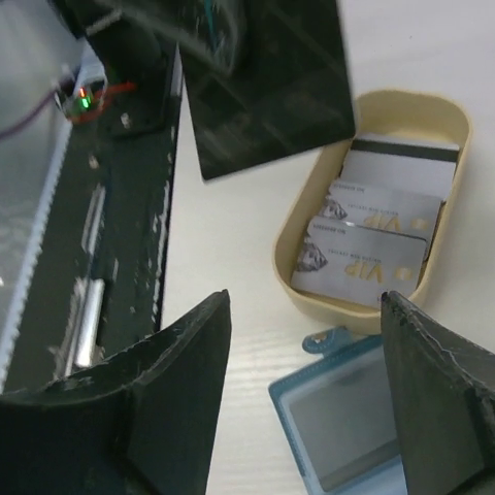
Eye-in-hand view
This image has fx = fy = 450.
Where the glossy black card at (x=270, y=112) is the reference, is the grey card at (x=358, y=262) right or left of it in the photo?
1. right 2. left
1
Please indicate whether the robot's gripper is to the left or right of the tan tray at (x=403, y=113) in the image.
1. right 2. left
2
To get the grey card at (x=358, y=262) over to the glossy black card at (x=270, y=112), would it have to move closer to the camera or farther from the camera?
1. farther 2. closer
2
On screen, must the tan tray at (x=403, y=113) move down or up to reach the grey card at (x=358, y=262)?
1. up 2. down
2
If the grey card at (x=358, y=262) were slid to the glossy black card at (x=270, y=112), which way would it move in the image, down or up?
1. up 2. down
1
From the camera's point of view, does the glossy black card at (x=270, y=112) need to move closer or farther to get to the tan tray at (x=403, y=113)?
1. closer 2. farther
2
